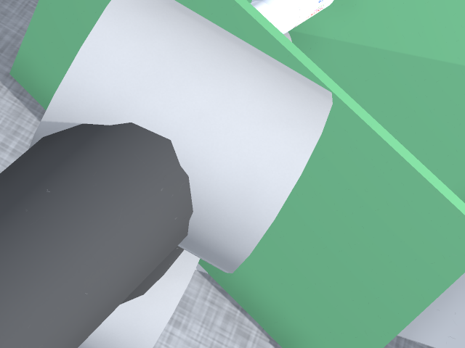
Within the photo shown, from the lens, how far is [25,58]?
0.85m

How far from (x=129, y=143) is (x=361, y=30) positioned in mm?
606

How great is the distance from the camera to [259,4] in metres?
0.86

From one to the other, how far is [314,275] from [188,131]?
40.0 cm

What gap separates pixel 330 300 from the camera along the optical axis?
766 millimetres

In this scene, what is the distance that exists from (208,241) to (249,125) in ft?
0.16

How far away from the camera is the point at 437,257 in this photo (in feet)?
2.27

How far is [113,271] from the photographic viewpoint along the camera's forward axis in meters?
0.37

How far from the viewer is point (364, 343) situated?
76.5cm

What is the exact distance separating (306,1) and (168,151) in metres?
0.53

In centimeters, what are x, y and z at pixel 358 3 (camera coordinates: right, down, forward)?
(11.5, -15.6, 94.0)

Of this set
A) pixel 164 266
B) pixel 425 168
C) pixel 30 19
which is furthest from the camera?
pixel 30 19

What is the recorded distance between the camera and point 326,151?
0.71 meters

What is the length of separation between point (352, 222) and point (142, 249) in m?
0.36

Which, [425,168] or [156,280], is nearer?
[156,280]

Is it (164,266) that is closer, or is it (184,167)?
(184,167)

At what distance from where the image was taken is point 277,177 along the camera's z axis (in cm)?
38.7

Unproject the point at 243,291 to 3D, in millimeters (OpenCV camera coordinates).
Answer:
(8, 94, 819)

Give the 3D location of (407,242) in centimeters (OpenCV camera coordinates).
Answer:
(12.0, 4.7, 70.1)

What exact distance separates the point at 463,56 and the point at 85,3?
337 millimetres

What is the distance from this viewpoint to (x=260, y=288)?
806 mm

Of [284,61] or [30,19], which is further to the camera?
[30,19]

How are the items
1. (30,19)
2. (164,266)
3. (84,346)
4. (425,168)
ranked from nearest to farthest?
(164,266) < (84,346) < (425,168) < (30,19)
